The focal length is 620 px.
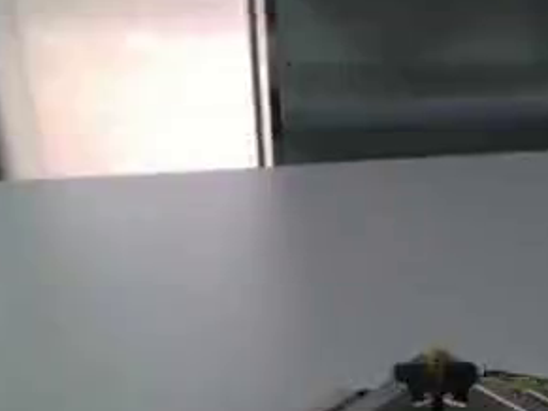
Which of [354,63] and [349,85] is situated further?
[354,63]

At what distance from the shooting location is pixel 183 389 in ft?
0.999

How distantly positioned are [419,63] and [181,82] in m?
0.626

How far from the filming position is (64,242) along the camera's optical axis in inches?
18.82

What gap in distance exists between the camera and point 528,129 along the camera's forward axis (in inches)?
60.56

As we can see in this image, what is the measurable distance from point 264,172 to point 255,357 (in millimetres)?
303

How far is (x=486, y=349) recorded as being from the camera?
1.015ft

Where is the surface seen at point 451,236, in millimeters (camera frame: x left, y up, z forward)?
(-130, -23, 443)

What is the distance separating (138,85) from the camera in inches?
67.34

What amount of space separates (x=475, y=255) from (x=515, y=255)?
0.028m

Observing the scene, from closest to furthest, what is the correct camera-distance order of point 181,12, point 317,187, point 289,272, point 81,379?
1. point 81,379
2. point 289,272
3. point 317,187
4. point 181,12

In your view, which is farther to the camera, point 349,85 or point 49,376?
point 349,85

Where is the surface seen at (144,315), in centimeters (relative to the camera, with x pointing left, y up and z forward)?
(7.1, -6.3, 37.2)

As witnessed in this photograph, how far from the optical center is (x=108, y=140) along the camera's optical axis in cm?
176.2

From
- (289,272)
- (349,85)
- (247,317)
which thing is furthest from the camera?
(349,85)

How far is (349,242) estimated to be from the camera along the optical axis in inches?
17.61

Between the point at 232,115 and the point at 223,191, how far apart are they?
120.4cm

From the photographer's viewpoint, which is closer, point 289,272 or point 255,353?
point 255,353

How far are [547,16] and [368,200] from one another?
4.002 feet

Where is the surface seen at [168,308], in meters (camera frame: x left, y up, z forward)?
(0.059, -0.060, 0.377)

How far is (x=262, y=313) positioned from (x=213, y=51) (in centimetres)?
139.4

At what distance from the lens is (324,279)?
39.5cm

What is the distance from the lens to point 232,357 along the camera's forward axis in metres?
0.326
